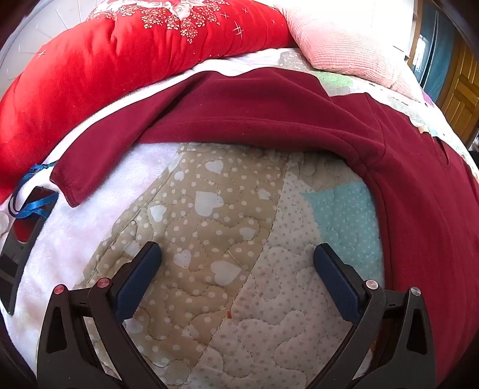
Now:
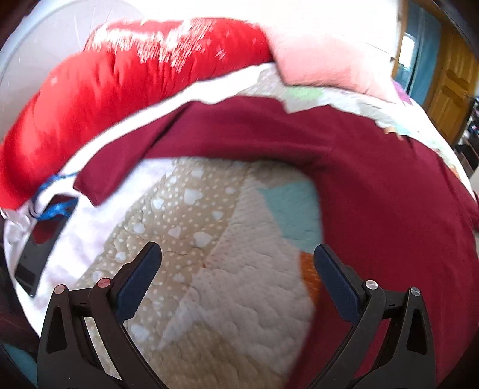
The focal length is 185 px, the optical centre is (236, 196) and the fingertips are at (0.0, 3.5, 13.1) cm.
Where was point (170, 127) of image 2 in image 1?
[176, 102]
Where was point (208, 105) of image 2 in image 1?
[228, 77]
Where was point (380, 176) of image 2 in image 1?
[428, 184]
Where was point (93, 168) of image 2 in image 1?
[74, 155]
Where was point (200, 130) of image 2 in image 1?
[217, 107]
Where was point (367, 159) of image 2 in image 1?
[415, 163]
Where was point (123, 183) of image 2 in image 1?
[110, 175]
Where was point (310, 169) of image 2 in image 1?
[362, 168]
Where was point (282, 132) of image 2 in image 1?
[329, 117]
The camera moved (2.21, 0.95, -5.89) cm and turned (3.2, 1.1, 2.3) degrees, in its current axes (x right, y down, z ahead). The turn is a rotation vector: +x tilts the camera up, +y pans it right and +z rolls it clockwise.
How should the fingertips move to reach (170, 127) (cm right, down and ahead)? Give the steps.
Same point in image 1: (176, 102)
Lens distortion: too large to triangulate
Depth ≈ 24.0 cm
Right of the camera ≈ -9.6 cm
Down from the camera ≈ -9.9 cm
Offset = (right, down, depth) − fingertips = (-9.6, -9.9, 24.0) − (0.0, 3.5, 13.1) = (-9.6, -13.4, 10.9) cm
Between the fingers? no
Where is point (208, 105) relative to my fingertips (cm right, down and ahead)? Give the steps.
Same point in image 1: (228, 77)
Lens distortion: too large to triangulate
Depth ≈ 23.7 cm
Right of the camera ≈ -4.0 cm
Down from the camera ≈ -12.8 cm
Offset = (right, down, depth) − fingertips = (-4.0, -12.8, 23.7) − (0.0, 3.5, 13.1) = (-4.0, -16.3, 10.6) cm
Between the fingers? no
